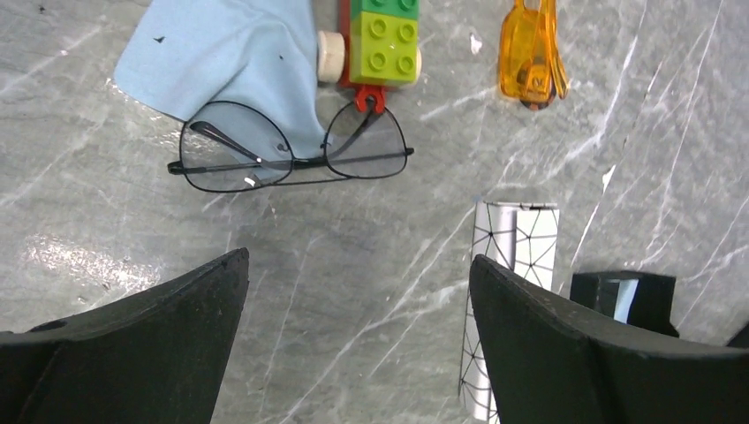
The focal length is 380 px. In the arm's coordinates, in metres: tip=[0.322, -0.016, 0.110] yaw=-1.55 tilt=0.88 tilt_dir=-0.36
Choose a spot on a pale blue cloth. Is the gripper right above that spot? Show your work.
Pale blue cloth: at (235, 53)
Going straight down, the gripper lands at: (300, 228)
Offset right in the image ≈ -0.038 m
Offset up in the image ≈ 0.097 m
Image right, in the arm's axes = (cos(yaw), sin(yaw)) = (cos(-1.55), sin(-1.55)) = (0.021, -1.000)
Image up, in the arm's axes = (-sin(yaw), cos(yaw)) = (1.000, 0.021)
Move = offset right × image right + offset up × image up = -0.038 × (0.021, -1.000) + 0.097 × (1.000, 0.021) = (0.096, 0.040) m
New position = tip + move = (0.322, -0.016) + (0.096, 0.040) = (0.418, 0.024) m
Distance to move = √(0.096² + 0.040²) = 0.104 m
Lined up (within 0.02 m)? 0.104 ≥ 0.02, so no
